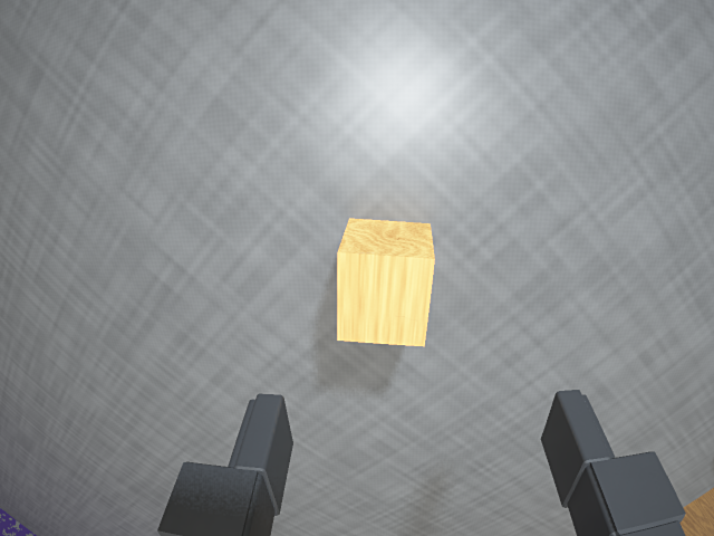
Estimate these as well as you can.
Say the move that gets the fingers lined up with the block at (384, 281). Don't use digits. left zero inches / up one inch
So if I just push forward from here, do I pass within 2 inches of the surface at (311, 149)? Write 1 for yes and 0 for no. 0
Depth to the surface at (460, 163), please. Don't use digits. six inches
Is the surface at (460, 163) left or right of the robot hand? right
